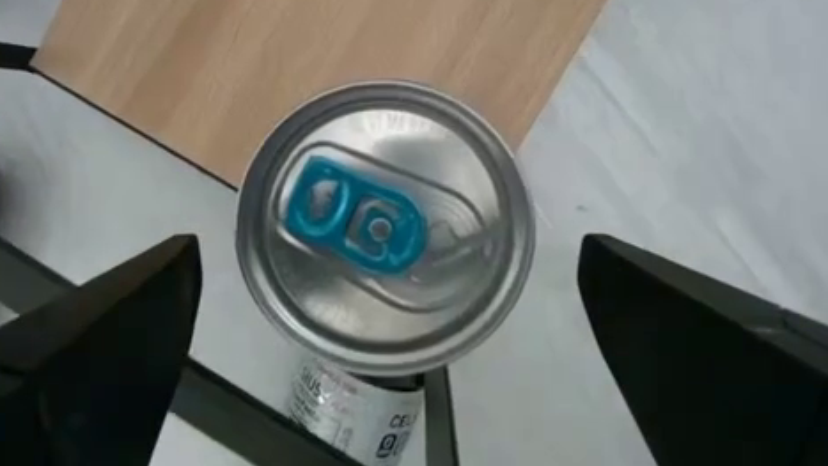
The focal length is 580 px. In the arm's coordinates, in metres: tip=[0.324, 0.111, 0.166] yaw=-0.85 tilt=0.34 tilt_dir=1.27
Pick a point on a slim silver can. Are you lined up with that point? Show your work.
Slim silver can: pixel (383, 229)
Spot straight below the gripper: (399, 255)
Error right in the picture ≈ -0.002 m
Error up in the picture ≈ 0.007 m
Picture right, in the arm's axes = (cos(yaw), sin(yaw)) = (cos(-0.85), sin(-0.85)) = (0.660, -0.751)
Picture up, in the arm's axes = (-sin(yaw), cos(yaw)) = (0.751, 0.660)
Move = error right × picture right + error up × picture up = -0.002 × (0.660, -0.751) + 0.007 × (0.751, 0.660) = (0.004, 0.006) m
Target = tip + move = (0.324, 0.111) + (0.004, 0.006) = (0.328, 0.117) m
Distance to move = √(0.004² + 0.006²) = 0.007 m
Lined up (within 0.02 m)? 0.007 < 0.02, so yes
